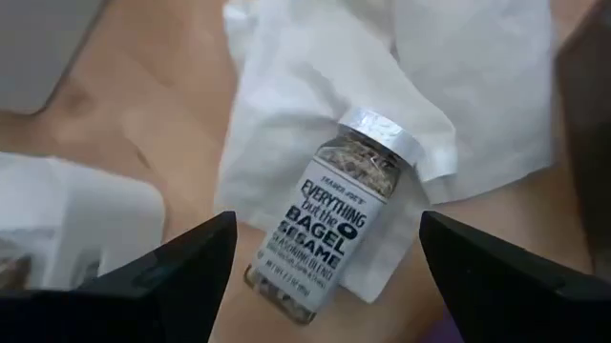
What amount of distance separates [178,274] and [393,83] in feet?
0.45

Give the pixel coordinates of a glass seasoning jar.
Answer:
[328, 224]

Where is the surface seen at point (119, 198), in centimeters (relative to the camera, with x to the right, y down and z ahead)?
(-10.9, 1.6, 18.2)

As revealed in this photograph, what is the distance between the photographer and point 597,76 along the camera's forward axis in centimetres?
14.0

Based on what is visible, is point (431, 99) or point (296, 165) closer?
point (431, 99)

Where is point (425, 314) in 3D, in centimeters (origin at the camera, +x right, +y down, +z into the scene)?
(6.8, 8.0, 17.2)

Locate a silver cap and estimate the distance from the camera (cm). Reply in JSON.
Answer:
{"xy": [376, 133], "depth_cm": 14.3}

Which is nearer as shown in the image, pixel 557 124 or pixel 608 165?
pixel 608 165

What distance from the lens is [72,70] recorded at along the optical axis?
0.27 meters

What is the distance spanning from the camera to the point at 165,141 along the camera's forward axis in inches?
9.10

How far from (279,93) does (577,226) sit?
0.567ft

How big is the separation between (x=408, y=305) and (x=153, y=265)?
153mm

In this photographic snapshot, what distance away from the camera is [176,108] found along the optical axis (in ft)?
0.76

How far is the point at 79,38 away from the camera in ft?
0.87

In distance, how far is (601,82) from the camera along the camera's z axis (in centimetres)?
13.7

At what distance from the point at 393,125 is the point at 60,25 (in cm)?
27.8

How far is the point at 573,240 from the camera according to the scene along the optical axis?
158 millimetres

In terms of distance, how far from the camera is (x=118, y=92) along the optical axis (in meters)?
0.25

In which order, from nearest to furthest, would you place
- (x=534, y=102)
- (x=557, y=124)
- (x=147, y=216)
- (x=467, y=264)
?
1. (x=467, y=264)
2. (x=534, y=102)
3. (x=557, y=124)
4. (x=147, y=216)
